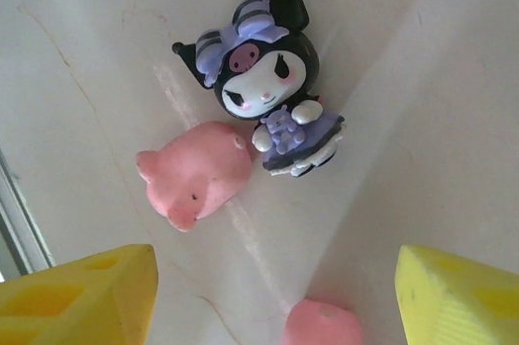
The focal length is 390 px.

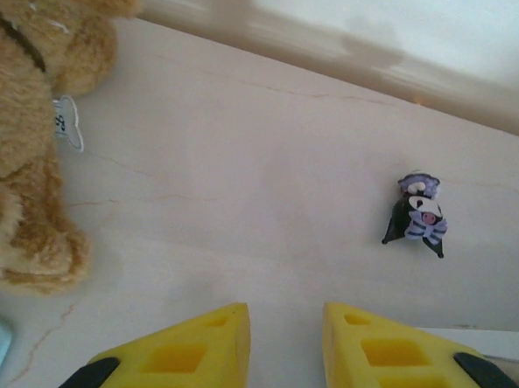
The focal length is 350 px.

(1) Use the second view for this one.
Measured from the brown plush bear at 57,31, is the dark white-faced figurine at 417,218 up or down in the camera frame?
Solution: down
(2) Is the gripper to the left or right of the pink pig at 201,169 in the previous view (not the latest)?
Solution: right
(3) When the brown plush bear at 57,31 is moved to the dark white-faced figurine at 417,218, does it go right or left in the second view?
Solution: right
